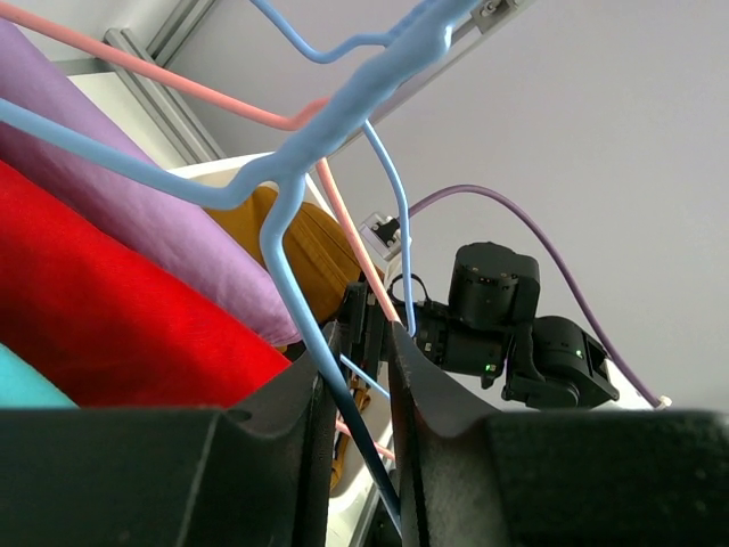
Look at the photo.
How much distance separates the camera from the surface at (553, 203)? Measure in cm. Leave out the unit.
64
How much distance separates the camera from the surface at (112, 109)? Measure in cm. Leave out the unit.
60
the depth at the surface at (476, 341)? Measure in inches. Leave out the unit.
15
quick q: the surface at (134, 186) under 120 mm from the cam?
No.
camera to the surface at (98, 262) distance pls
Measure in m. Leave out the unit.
0.19
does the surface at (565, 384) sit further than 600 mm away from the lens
No.
